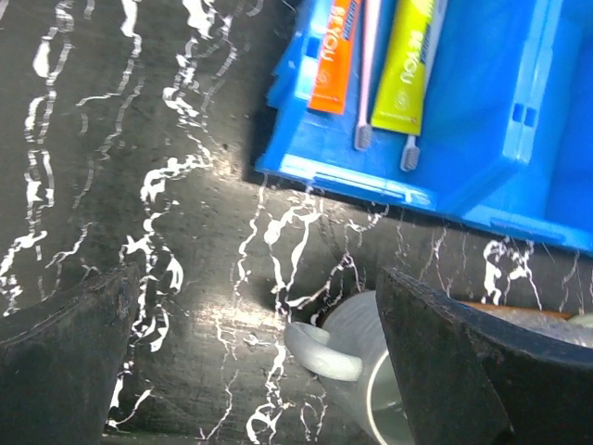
Sideways move to line up with the pinkish-white toothbrush at (369, 31), please.
A. 9 cm to the right
B. 9 cm to the left

A

The blue bin at (538, 171) sits on which side of the fingers, left or right?
A. left
B. right

B

Teleop check — nudging the hand 50 cm forward, would it still be short of the pinkish-white toothbrush at (369, 31)?
A. Yes
B. No

B

